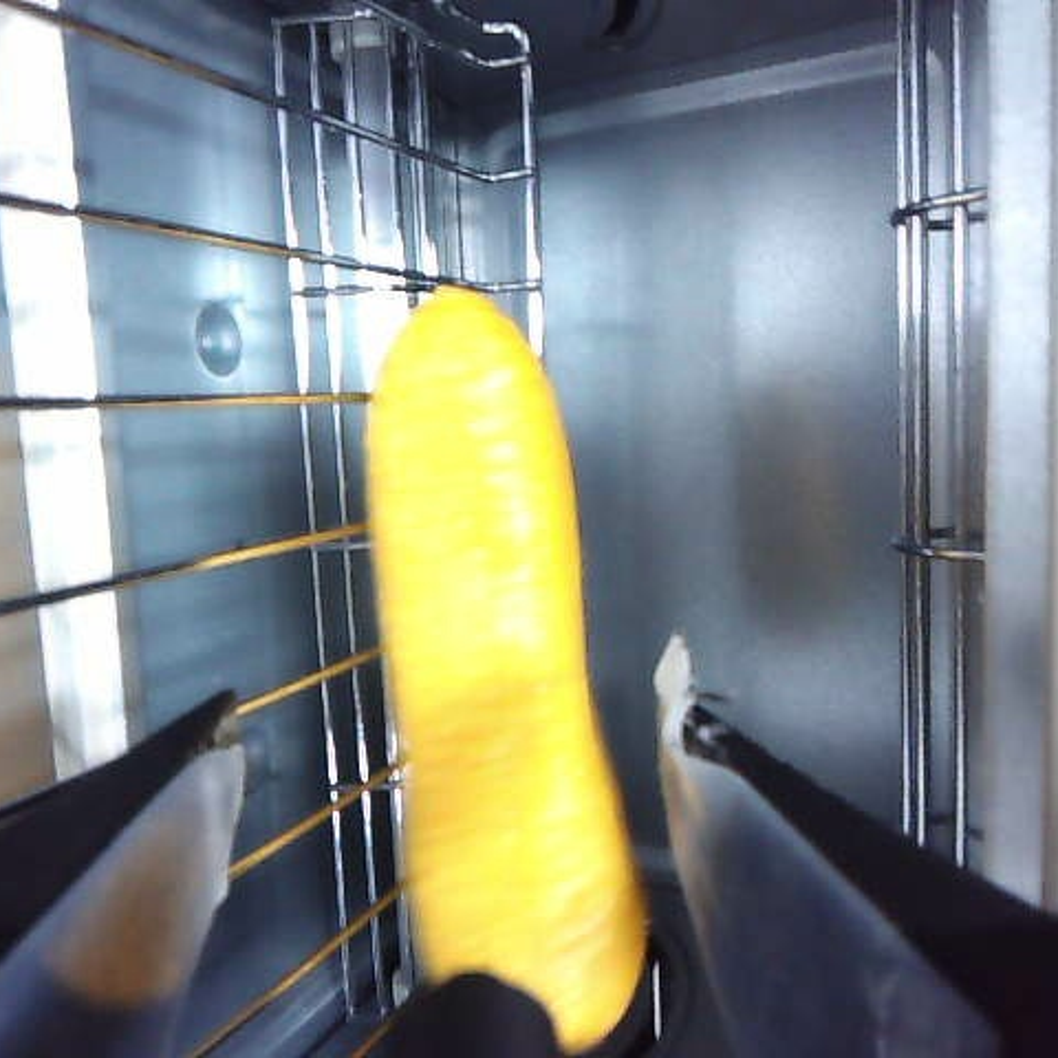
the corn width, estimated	0.026 metres
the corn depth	0.128 metres
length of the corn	0.093 metres
